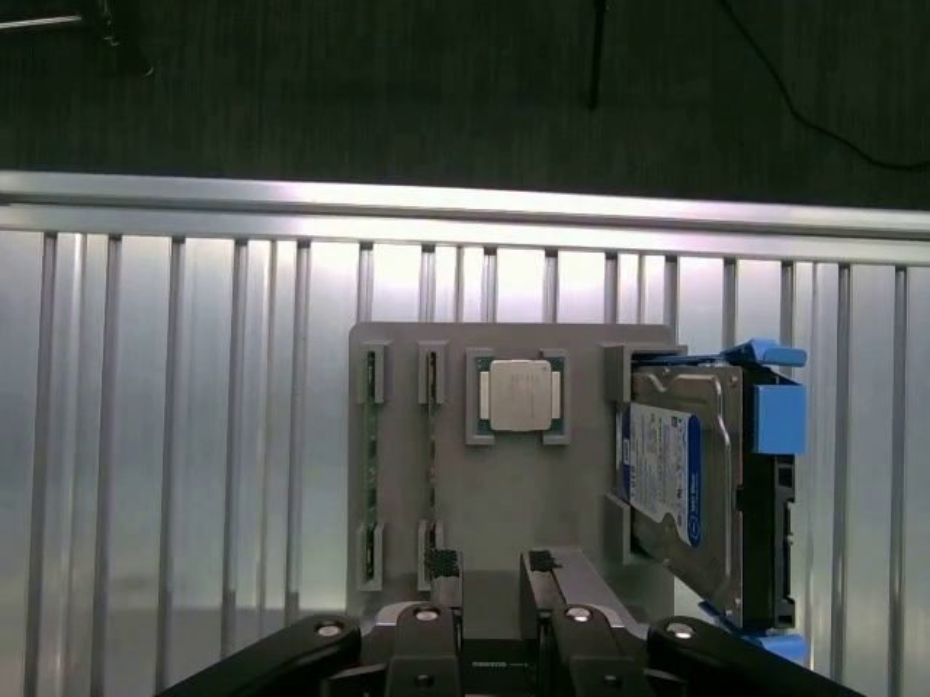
Which direction, right or left, would the hard drive need to go to end up on the other side of the square silver processor chip at (520, 384) as seen by the camera?

Left

If the hard drive and the square silver processor chip at (520, 384) were packed into a tray keeping their left-to-right order from the photo, which end would the square silver processor chip at (520, 384) go in, left or right?

Left

Ranking the objects by how close they appear to the image's bottom edge, closest first, does the square silver processor chip at (520, 384) rank above the hard drive?

No

